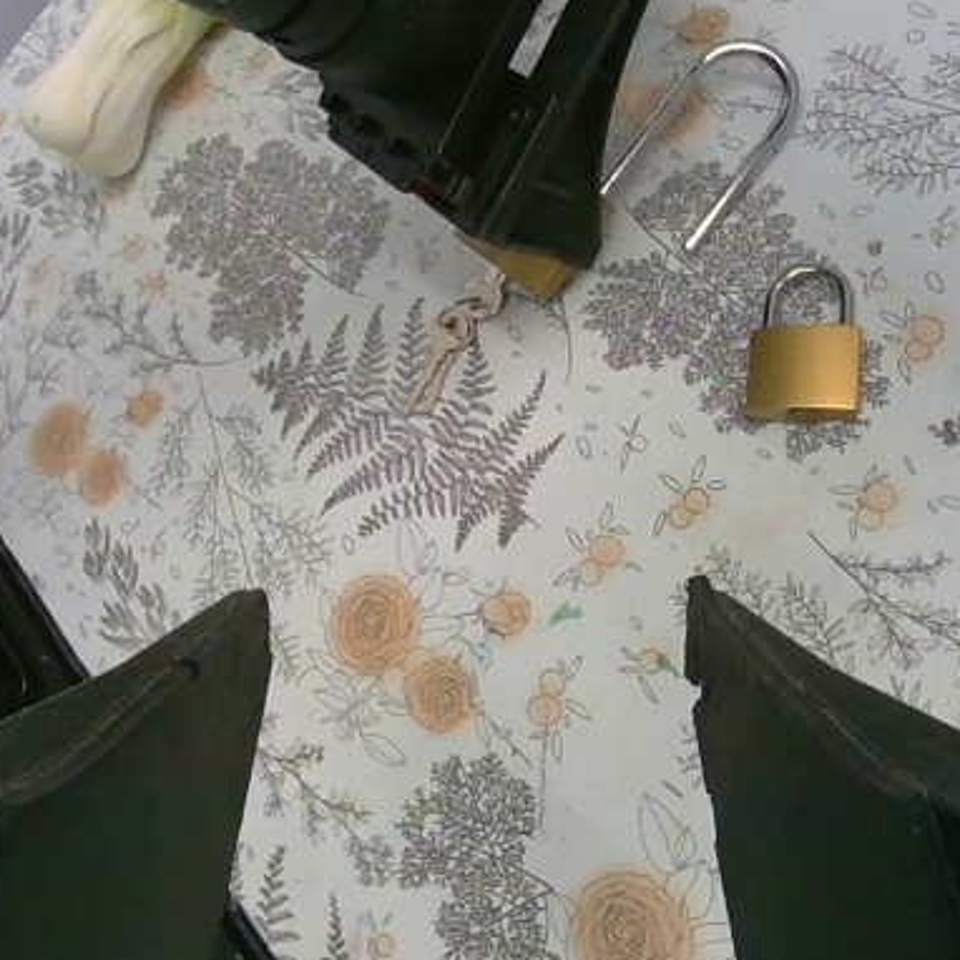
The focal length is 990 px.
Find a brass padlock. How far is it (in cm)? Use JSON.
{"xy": [800, 363], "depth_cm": 33.3}
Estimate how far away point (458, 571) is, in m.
0.380
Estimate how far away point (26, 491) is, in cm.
49.5
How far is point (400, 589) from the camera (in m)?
0.389
